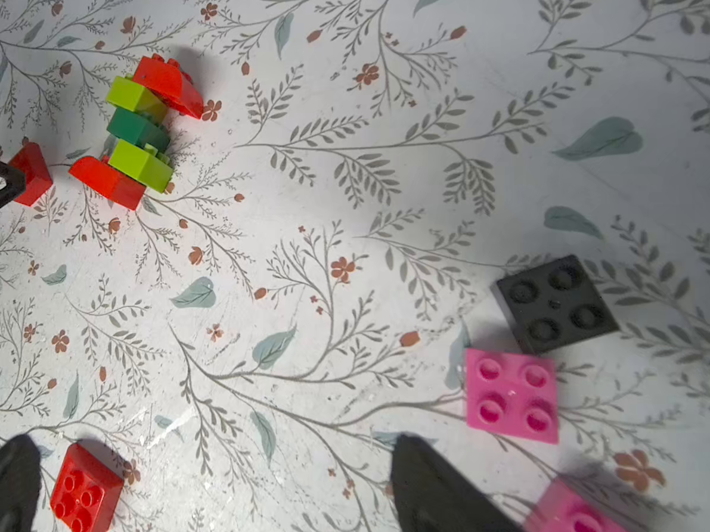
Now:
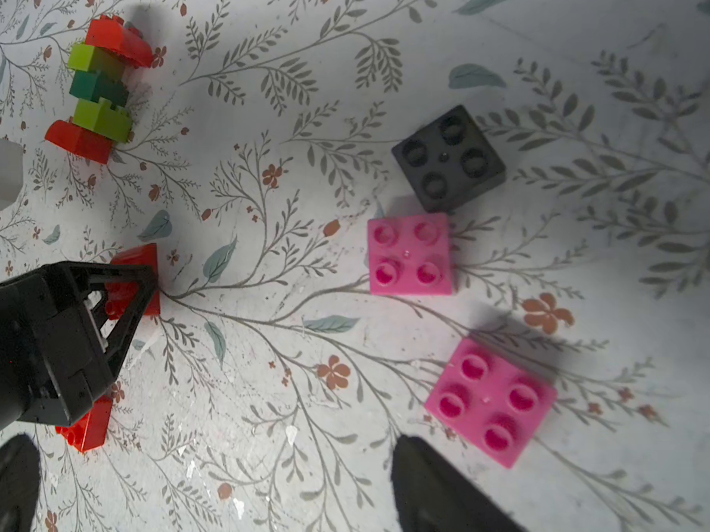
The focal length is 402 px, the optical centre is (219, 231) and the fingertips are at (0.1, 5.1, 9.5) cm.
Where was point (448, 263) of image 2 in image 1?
[554, 410]
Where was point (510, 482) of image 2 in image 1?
out of view
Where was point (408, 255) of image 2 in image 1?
[513, 395]
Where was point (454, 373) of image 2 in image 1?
[563, 529]
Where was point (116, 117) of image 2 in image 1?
[160, 167]
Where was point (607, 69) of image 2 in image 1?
[702, 246]
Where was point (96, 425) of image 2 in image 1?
[102, 510]
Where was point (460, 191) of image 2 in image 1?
[567, 339]
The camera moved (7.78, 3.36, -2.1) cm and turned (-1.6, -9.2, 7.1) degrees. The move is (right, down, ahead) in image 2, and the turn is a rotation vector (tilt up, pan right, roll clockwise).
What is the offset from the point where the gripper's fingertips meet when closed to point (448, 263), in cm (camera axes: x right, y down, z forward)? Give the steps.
Match in image 1: (554, 410)
Lens distortion: small
Corrected for the turn = (554, 410) rotated by (1.6, 9.2, -7.1) degrees = (700, 373)
Disparity in x = 700 - 448 = 252 px
Pixels from centre = 700 - 219 = 481 px
Depth = (focal length * move right - pixels from centre * move ahead) / disparity = (402 * 7.78 - 481 * (-2.1)) / 252 = (3127.56 - (-1010.1)) / 252 = 4137.66 / 252 = 16.4 cm
Right of the camera = (x - centre x) * depth / focal length = (448 - 219) * 16.4 / 402 = 9.3 cm
Down from the camera = (y - centre y) * depth / focal length = (263 - 231) * 16.4 / 402 = 1.3 cm
From the fingertips = (right, down, depth) - fingertips = (9.3, 1.3, 16.4) - (0.1, 5.1, 9.5) = (9.2, -3.8, 6.9) cm
Is that point where the fingertips would close? no
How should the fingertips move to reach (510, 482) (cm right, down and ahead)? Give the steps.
Match in image 1: out of view, so can't triangulate
Estimated depth ~ 15.7 cm
Right of the camera ~ 11.4 cm
Down from the camera ~ 9.2 cm
From the fingertips = (right, down, depth) - fingertips = (11.4, 9.2, 15.7) - (0.1, 5.1, 9.5) = (11.3, 4.1, 6.2) cm
Is that point where the fingertips would close? no
